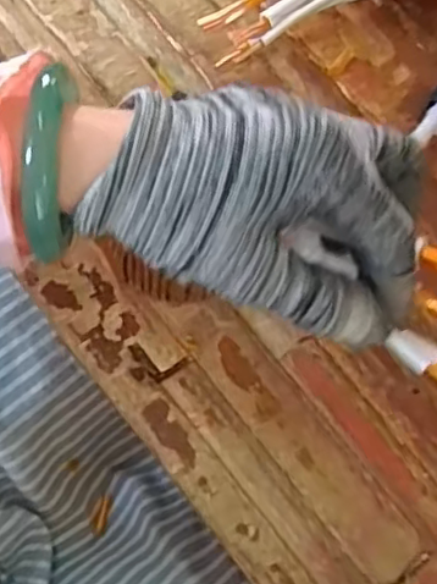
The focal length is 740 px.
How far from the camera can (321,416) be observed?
32.6 centimetres

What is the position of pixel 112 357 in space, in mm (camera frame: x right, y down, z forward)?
(-46, 27, 318)

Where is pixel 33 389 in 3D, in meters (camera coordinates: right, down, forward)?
(-0.104, 0.054, 0.413)

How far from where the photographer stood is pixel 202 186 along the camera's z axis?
0.223 m

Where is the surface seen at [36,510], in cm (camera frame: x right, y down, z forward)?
(-10.6, 12.4, 43.0)

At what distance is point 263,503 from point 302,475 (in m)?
0.020

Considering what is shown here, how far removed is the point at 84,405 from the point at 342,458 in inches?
6.69

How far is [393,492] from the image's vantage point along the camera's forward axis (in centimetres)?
32.4

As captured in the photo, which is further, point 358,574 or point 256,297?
point 358,574

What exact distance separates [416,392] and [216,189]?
0.157 metres

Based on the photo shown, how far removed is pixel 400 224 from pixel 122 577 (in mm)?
268

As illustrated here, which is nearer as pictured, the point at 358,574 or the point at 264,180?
the point at 264,180

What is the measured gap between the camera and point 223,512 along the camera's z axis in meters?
0.311

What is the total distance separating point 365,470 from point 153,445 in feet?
0.289

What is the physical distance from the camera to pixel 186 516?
1.411 ft

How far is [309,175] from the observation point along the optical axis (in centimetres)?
22.8

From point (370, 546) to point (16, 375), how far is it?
20.4cm

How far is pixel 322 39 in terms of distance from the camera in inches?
14.50

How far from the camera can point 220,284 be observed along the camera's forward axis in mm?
234

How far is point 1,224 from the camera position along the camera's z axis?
0.228 m
